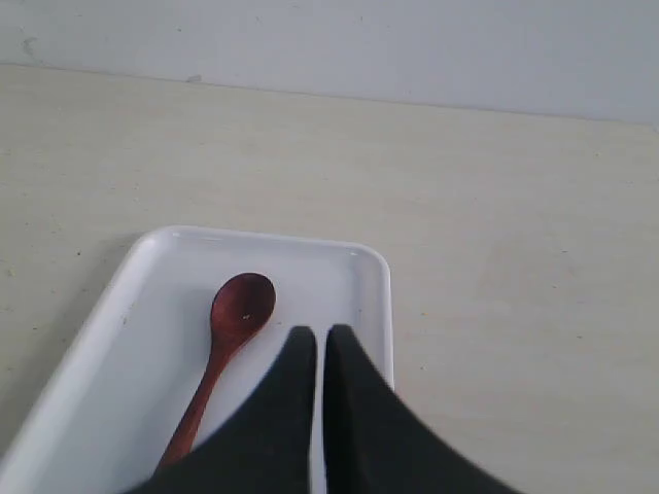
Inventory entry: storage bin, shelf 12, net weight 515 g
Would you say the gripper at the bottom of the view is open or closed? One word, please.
Closed

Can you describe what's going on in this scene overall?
A shallow white tray holding a dark red spoon sits on a pale, wood-like surface. A dark gripper reaches in from the bottom edge of the view, and a plain light background is visible along the top.

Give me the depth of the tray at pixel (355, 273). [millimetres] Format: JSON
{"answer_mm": 394}

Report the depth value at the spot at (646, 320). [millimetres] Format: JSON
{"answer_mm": 373}

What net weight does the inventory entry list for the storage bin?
The entry lists a net weight of 515 g.

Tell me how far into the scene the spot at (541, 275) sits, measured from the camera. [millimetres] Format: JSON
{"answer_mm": 407}

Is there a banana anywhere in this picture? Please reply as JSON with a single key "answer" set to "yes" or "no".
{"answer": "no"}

